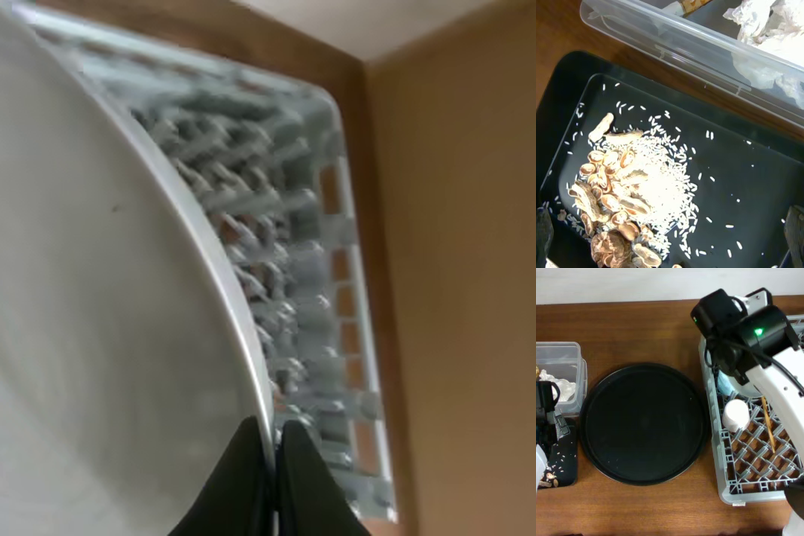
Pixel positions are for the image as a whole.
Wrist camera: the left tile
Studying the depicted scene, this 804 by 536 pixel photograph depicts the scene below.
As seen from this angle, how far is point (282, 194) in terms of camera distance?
53.8 cm

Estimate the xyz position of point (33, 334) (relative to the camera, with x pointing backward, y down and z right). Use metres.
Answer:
(-0.113, 0.016, -0.055)

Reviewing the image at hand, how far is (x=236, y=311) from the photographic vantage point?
0.100 m

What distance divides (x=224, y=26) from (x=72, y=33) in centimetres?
27.0

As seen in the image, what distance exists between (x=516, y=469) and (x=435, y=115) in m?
0.510

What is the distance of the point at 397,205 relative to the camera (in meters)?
0.751

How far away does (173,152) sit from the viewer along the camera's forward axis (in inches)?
18.58

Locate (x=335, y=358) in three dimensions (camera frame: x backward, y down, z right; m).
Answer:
(-0.532, 0.099, 0.074)

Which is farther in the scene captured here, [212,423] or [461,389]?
[461,389]

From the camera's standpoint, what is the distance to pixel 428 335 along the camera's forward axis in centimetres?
72.7

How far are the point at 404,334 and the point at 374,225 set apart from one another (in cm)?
17.6

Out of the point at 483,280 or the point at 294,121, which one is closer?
the point at 294,121

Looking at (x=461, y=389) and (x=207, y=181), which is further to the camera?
(x=461, y=389)

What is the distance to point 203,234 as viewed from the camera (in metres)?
0.098

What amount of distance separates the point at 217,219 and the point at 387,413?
409 mm

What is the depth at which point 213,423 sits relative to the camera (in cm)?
10.6

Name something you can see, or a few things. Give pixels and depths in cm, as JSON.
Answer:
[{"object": "dishwasher rack", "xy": [296, 253], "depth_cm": 54.8}]

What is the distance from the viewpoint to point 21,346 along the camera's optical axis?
0.374ft
